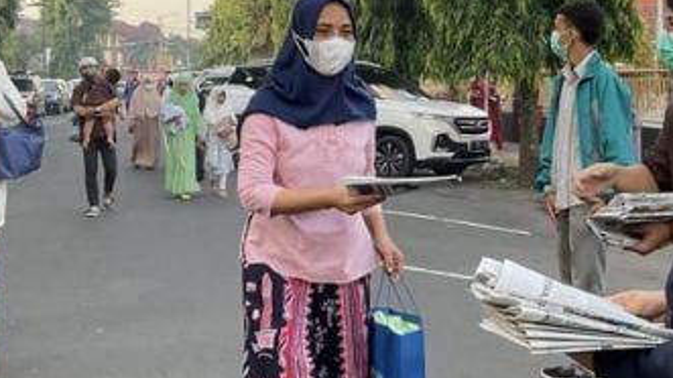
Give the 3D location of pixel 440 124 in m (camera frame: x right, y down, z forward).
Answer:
(1.45, -0.89, 16.51)

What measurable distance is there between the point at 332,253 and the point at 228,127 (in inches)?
414

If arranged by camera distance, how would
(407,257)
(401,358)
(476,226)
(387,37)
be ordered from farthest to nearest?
1. (387,37)
2. (476,226)
3. (407,257)
4. (401,358)

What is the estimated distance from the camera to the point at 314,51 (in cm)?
351

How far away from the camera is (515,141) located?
23.5 m

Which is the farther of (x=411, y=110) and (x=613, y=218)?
(x=411, y=110)

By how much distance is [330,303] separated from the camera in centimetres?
365

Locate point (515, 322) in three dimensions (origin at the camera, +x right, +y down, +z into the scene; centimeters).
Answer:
(30, 23, 199)

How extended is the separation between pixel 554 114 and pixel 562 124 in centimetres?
14

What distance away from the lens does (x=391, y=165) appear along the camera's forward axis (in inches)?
650

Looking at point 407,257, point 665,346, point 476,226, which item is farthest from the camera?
point 476,226

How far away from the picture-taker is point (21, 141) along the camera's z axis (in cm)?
576

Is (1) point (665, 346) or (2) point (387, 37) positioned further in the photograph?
(2) point (387, 37)

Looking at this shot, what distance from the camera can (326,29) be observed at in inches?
139

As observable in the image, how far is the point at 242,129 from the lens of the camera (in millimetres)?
3565

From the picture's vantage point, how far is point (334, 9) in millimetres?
3531

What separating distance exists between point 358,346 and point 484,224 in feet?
28.1

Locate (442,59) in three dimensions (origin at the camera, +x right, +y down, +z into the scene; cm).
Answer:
(141, -171, 1577)

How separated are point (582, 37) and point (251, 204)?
2.44 meters

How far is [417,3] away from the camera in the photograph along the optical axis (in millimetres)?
18480

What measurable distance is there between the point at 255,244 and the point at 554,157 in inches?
95.7

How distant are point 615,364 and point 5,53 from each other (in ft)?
184

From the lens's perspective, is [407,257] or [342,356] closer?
[342,356]
